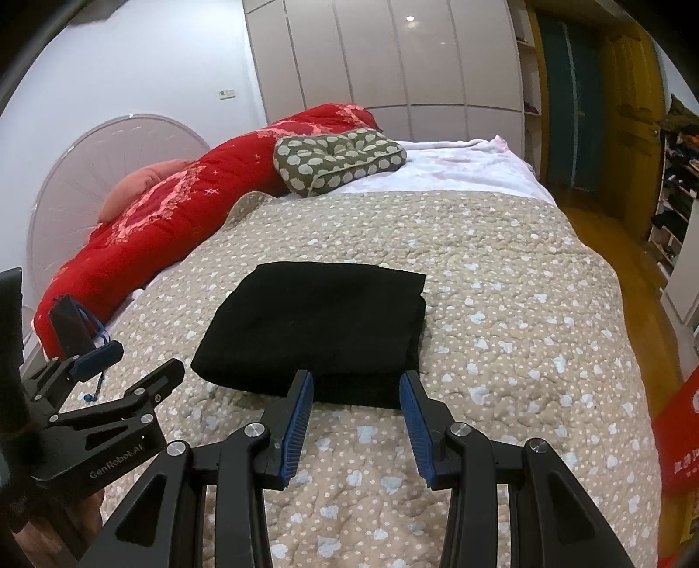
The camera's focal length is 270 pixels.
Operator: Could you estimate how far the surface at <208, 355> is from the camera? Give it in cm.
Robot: Depth: 22.0 cm.
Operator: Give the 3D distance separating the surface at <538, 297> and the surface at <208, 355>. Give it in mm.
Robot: Roughly 360 mm.
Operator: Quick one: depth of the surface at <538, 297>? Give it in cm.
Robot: 26.6 cm from the camera.
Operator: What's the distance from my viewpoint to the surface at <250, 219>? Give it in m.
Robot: Approximately 0.632 m.
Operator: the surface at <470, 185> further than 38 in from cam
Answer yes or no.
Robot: No.
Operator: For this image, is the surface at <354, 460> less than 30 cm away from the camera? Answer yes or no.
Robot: Yes.
